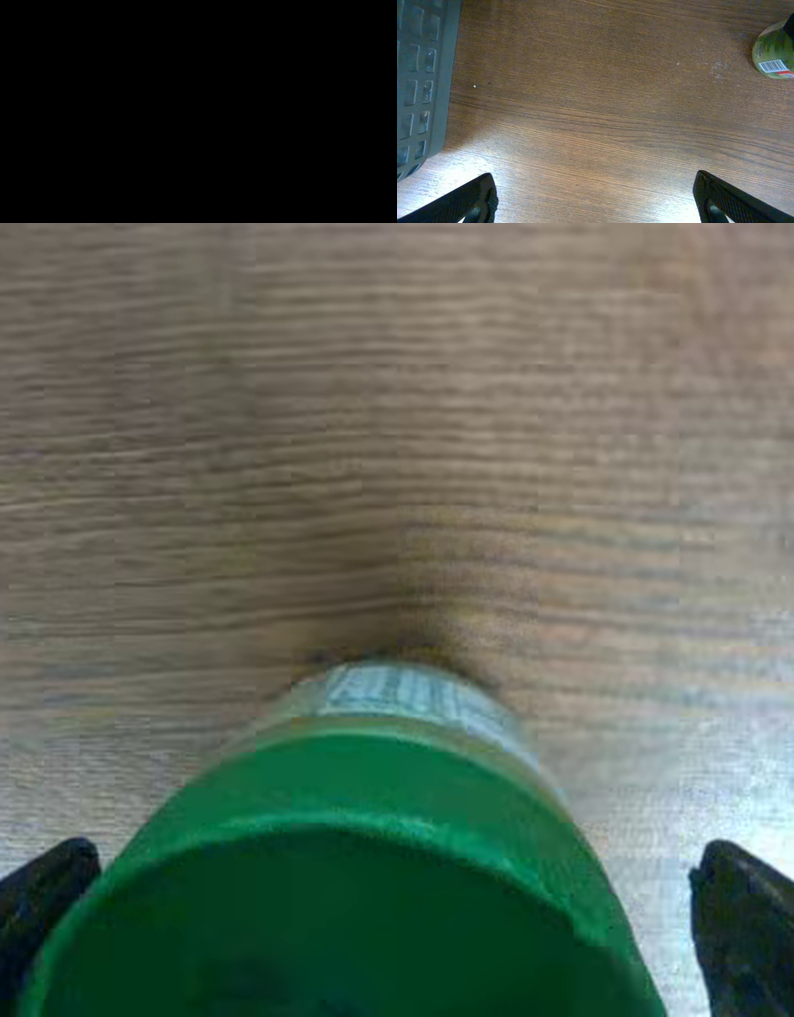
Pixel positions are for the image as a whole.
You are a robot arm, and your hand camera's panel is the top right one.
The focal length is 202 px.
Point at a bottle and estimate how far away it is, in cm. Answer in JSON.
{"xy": [775, 52], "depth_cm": 20.9}
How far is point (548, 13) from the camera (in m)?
0.268
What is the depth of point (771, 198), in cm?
27.2
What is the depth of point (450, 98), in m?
0.288
